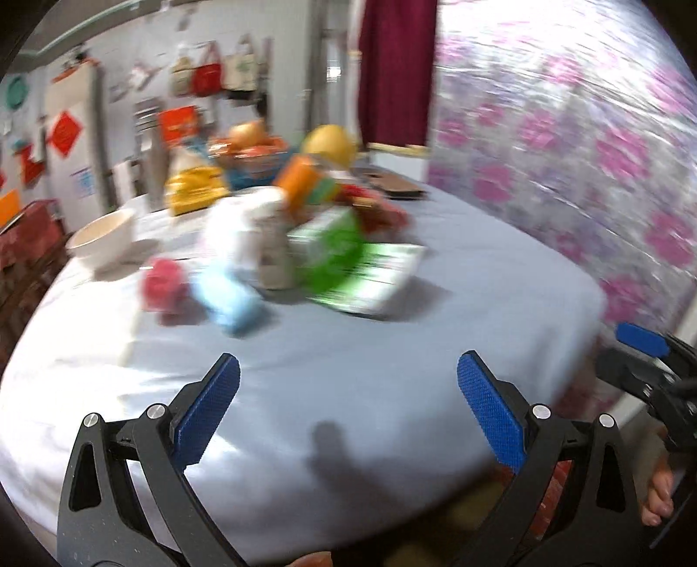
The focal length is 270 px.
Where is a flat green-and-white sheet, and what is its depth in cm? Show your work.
Position in the image: (384, 275)
Edge pixels: (343, 312), (411, 244)
Span in pixels = √((411 - 343)² + (312 - 244)²) = 96 px
True span ≈ 8.1 cm
Depth = focal length · true span / span in pixels = 270 · 8.1 / 96 = 22.8 cm
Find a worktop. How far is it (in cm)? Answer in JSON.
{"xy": [392, 349], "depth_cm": 18.4}
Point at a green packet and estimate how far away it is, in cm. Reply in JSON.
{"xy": [336, 249], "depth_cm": 22.3}
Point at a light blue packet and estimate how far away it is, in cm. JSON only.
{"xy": [227, 301], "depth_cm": 18.5}
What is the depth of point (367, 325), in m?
0.204
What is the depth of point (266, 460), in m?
0.113
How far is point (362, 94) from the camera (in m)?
0.967
